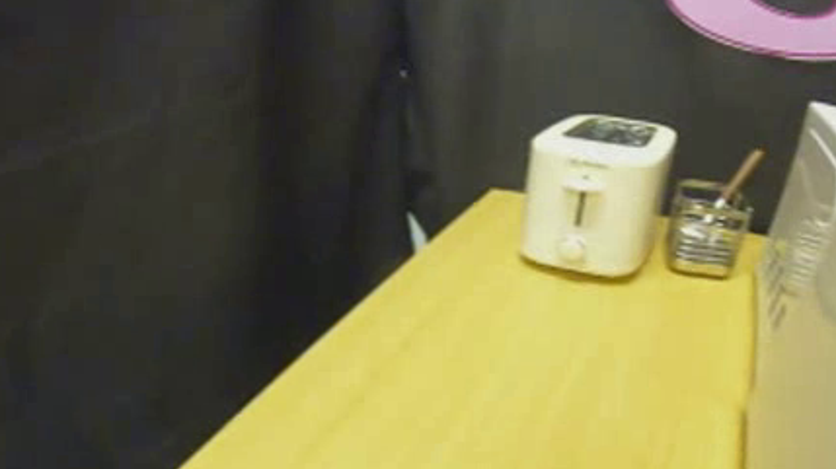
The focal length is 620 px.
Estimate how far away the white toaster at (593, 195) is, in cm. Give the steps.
Physical span ≈ 13.3 cm
Edge pixels: (526, 184), (659, 206)
Span in pixels = √((659 - 526)² + (206 - 184)²) = 135 px
Depth = focal length · physical span / span in pixels = 620 · 13.3 / 135 = 61.1 cm
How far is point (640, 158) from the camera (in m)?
0.554
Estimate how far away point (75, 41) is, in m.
0.395
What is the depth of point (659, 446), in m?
0.432
